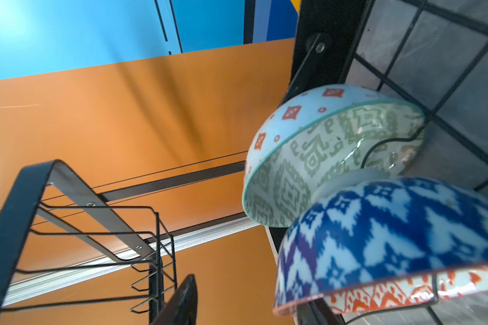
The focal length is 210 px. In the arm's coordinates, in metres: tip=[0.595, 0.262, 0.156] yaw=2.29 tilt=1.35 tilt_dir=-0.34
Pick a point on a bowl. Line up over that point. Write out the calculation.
Bowl: pixel (398, 229)
Going straight down, the gripper lands at: (282, 272)
Gap right in the picture ≈ 0.002 m
Gap up in the picture ≈ 0.038 m
Picture right, in the arm's axes = (cos(yaw), sin(yaw)) = (cos(2.29), sin(2.29)) = (-0.659, 0.752)
Picture up, in the arm's axes = (-sin(yaw), cos(yaw)) = (-0.752, -0.659)
Move = gap right × picture right + gap up × picture up = 0.002 × (-0.659, 0.752) + 0.038 × (-0.752, -0.659) = (-0.030, -0.024) m
Target = tip + move = (0.595, 0.262) + (-0.030, -0.024) = (0.565, 0.238) m
Length of the move = √((-0.030)² + (-0.024)²) = 0.038 m
Lined up already (within 0.02 m)? 0.038 ≥ 0.02, so no
